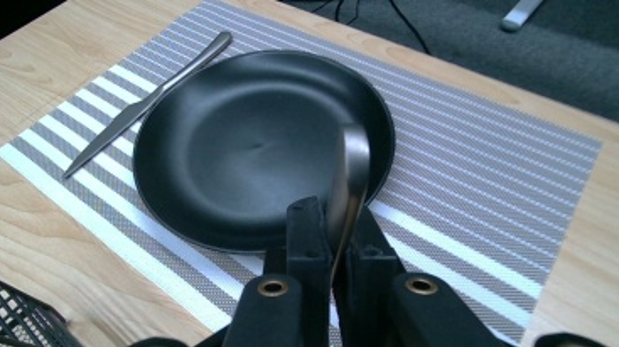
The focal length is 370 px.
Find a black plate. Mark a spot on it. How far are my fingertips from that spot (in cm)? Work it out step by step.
Where the fingertips would meet: pixel (323, 223), depth ≈ 11.2 cm
Black plate: pixel (233, 150), depth ≈ 31.4 cm
Forward = object depth − fingertip depth = 31.4 − 11.2 = 20.2 cm
Right of the fingertips ≈ -6.1 cm
Down from the fingertips ≈ -5.0 cm
Total distance = √(forward² + right² + down²) = √(20.2² + (-6.1)² + (-5.0)²) = 21.7 cm
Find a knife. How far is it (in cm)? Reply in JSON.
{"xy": [132, 113], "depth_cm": 35.6}
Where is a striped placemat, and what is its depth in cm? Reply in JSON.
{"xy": [473, 206], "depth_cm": 27.9}
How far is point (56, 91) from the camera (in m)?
0.38
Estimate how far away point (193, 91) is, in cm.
33.7
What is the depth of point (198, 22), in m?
0.43
